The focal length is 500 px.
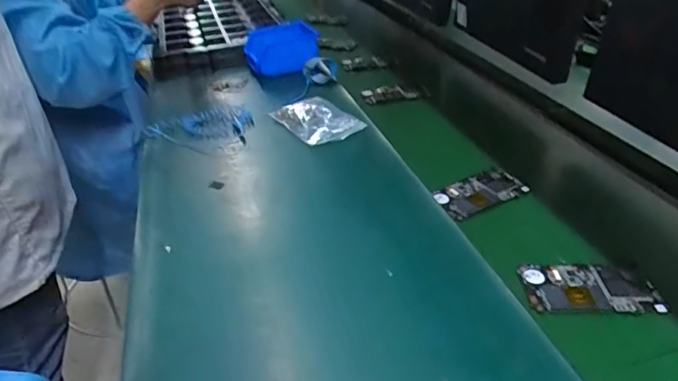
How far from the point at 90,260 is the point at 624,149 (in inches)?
42.24

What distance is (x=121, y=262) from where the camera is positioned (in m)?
1.13

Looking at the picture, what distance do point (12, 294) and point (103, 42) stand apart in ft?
1.38

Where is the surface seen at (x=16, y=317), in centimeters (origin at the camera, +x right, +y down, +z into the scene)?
(-46.7, 18.4, 72.0)

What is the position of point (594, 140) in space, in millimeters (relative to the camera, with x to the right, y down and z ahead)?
(388, -76, 755)

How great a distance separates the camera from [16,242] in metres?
0.61

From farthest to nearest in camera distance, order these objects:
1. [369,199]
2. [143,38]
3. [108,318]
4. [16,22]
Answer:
[108,318] → [143,38] → [16,22] → [369,199]

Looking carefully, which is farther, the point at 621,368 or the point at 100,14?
the point at 100,14

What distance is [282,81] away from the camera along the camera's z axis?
95.0 centimetres

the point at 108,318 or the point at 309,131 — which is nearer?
the point at 309,131

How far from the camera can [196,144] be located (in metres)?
0.77

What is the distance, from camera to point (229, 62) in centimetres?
100.1

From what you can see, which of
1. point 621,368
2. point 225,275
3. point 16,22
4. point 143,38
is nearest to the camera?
point 621,368

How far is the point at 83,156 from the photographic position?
1.03 meters

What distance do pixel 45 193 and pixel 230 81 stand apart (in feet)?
1.44

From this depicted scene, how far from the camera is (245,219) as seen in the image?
61.5 centimetres

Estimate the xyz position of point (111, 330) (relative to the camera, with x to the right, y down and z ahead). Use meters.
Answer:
(-0.620, 0.382, 1.356)

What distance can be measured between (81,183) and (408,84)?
0.72 meters

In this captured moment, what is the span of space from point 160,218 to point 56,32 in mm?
372

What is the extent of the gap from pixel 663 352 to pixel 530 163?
1.611 ft

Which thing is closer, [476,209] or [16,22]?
[476,209]

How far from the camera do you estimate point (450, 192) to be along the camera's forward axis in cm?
64.1

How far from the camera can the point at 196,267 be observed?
56.7 cm
